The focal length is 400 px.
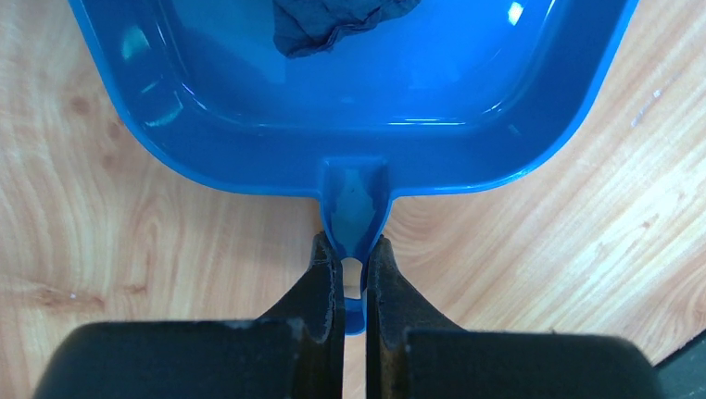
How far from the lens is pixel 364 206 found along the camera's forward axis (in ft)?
0.396

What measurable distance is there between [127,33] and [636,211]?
0.174m

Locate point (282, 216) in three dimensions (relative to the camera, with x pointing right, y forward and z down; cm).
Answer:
(-2.5, 14.4, 0.6)

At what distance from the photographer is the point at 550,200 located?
14.3cm

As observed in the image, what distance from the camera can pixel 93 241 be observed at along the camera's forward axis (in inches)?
5.82

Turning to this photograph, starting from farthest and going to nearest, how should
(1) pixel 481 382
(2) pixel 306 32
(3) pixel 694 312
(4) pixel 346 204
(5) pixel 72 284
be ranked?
(3) pixel 694 312, (5) pixel 72 284, (4) pixel 346 204, (2) pixel 306 32, (1) pixel 481 382

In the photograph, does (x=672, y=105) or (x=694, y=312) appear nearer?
(x=672, y=105)

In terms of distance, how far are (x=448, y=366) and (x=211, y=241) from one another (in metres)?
0.133

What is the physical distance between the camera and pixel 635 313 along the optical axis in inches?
7.20

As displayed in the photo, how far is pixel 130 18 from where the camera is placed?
0.094m

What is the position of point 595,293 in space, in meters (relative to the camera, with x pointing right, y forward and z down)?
(0.107, 0.173, 0.041)

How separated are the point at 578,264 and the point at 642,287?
3.8 centimetres

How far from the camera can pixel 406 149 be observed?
0.392ft

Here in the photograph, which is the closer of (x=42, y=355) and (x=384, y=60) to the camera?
(x=384, y=60)

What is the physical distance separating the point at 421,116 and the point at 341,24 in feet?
0.129

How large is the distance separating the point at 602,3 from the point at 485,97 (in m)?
0.037

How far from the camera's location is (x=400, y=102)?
0.394 ft

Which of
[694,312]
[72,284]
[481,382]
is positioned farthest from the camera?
[694,312]

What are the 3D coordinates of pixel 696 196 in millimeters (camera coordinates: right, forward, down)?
(128, 145, -1)

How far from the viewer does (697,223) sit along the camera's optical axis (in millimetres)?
152

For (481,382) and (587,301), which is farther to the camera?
(587,301)

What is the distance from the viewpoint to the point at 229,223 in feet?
0.476

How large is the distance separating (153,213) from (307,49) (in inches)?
3.27
